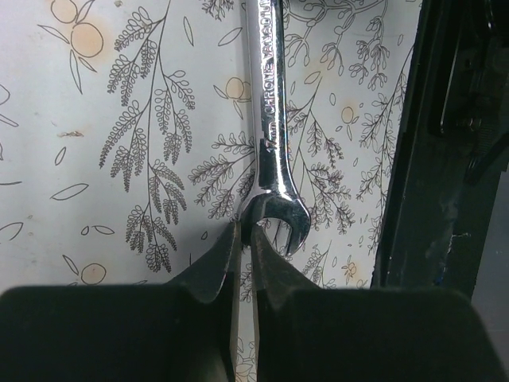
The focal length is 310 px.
The distance from the fingertips to the spanner is 0.021 m.
